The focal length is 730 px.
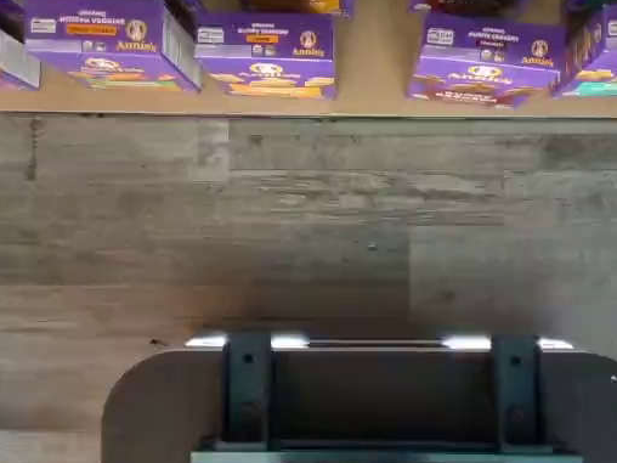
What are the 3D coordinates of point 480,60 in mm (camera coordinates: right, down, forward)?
(167, -166, 711)

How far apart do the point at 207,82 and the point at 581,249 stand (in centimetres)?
53.3

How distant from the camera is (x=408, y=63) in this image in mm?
906

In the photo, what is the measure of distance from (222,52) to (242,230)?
12.54 inches

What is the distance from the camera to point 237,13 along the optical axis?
72.5 cm

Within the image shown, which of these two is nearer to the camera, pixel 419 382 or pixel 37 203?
pixel 419 382

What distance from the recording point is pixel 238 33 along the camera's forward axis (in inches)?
28.55

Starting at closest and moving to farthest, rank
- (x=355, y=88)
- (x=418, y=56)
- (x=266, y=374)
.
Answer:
(x=266, y=374) → (x=418, y=56) → (x=355, y=88)

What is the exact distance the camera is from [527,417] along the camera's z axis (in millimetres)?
623

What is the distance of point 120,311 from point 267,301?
20.0 centimetres

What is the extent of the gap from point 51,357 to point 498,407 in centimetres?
64.1

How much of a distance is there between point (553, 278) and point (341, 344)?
1.314 ft

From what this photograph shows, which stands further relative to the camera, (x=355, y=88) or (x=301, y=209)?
(x=301, y=209)

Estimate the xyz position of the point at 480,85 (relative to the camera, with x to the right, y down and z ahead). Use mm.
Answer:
(188, -159, 797)

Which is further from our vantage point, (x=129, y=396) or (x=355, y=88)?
(x=355, y=88)

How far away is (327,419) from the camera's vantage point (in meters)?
0.655

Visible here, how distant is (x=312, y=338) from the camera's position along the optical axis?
0.986 meters

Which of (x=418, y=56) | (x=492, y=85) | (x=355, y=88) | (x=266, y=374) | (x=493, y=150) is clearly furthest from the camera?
(x=493, y=150)

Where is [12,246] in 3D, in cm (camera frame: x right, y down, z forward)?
(-40.1, 2.0, 101.2)

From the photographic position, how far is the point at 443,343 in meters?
0.705

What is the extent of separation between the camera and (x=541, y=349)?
63.7 centimetres

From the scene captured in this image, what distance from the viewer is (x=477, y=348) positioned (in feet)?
2.138

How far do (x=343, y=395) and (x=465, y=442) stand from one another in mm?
115
